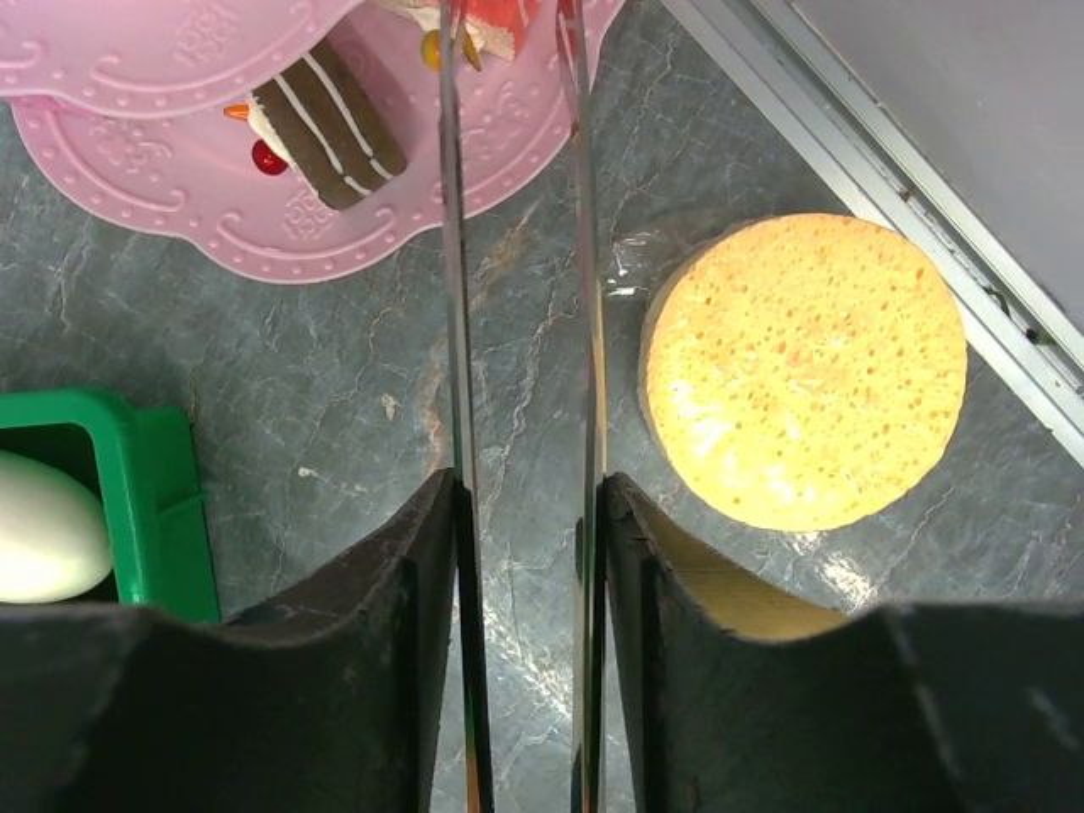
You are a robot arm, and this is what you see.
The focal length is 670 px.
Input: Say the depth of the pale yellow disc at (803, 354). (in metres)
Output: 0.220 metres
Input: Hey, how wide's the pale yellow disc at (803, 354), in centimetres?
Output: 10.5 centimetres
